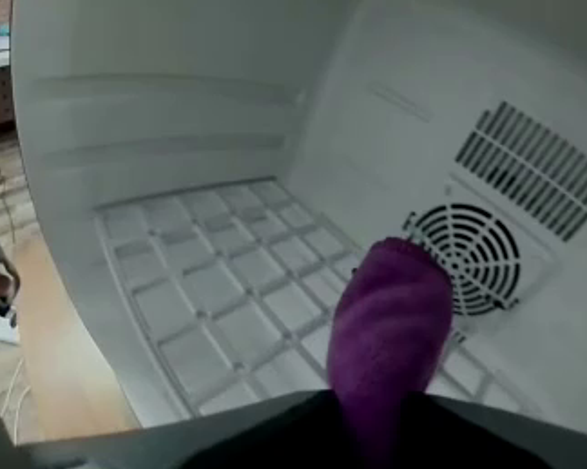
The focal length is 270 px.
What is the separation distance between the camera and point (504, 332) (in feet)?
0.471

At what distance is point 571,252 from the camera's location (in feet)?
0.343

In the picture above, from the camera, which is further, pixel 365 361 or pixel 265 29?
pixel 265 29

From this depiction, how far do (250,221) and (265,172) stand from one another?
5.9 cm

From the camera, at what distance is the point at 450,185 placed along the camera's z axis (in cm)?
15.3

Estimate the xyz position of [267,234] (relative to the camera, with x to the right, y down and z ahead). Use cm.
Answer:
(-2.0, 0.0, 21.0)

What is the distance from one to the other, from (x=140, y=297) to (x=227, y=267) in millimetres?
53

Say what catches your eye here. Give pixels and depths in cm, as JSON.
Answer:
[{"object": "purple cloth", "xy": [388, 325], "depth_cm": 9.8}, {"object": "gridded floor", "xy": [218, 270], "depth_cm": 17.6}, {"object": "round fan vent", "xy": [473, 250], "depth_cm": 14.2}]

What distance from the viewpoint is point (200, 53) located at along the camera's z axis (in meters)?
0.157

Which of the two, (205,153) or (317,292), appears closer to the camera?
(317,292)

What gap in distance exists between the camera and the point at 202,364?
0.418ft

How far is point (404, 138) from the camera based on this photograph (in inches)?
6.91

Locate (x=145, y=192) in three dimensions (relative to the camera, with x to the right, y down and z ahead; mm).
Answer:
(-107, -30, 198)

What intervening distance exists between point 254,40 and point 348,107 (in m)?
0.084

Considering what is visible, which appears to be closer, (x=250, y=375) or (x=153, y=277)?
(x=250, y=375)

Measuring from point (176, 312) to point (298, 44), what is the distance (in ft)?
0.629

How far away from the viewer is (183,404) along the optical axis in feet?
0.359

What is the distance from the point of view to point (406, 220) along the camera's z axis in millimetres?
188
